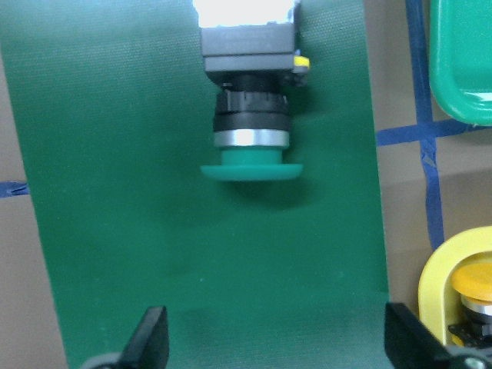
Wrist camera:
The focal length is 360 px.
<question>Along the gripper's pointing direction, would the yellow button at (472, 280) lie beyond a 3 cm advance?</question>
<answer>Yes</answer>
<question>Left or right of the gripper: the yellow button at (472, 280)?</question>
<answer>right</answer>
